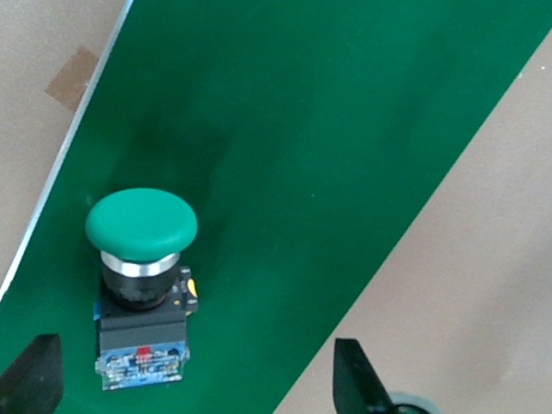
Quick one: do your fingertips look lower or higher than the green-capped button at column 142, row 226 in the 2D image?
The fingertips are lower in the 2D image.
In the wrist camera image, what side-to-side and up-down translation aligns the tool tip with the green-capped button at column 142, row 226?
In the plane perpendicular to the gripper's axis, the tool must move to align with the green-capped button at column 142, row 226 by 0.7 inches to the left and 1.9 inches up.
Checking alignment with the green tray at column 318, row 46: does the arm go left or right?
In the photo, the green tray is found to the right of the gripper.
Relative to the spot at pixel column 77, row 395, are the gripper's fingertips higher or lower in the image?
In the image, the gripper's fingertips appear higher than the spot at pixel column 77, row 395.
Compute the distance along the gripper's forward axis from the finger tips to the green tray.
The axial distance from the jaws to the green tray is 0.6 inches.
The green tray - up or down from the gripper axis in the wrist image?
To point straight at the green tray, the robot's hand shifts in its camera picture up.
